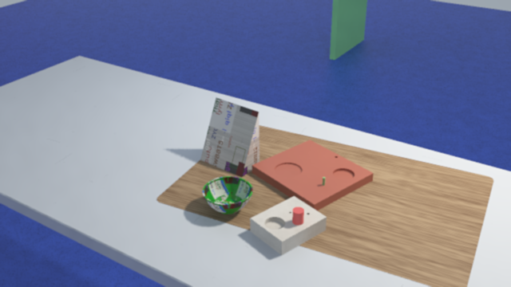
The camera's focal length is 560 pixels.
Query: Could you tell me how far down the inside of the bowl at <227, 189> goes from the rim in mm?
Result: 36 mm
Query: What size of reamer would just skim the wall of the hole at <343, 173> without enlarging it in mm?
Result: 42 mm
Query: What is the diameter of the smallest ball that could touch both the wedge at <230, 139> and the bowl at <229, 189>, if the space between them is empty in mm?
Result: 67 mm
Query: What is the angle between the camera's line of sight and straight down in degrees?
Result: 61 deg
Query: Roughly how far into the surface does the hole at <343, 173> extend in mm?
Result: 6 mm
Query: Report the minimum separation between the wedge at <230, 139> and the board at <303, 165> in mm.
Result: 6 mm
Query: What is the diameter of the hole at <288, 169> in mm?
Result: 55 mm
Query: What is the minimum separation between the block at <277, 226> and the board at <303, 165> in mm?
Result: 20 mm
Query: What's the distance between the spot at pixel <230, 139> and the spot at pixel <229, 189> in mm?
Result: 128 mm
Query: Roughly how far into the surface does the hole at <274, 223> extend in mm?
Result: 9 mm
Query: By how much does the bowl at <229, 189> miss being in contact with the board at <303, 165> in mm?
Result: 65 mm
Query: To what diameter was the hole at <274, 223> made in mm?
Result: 35 mm
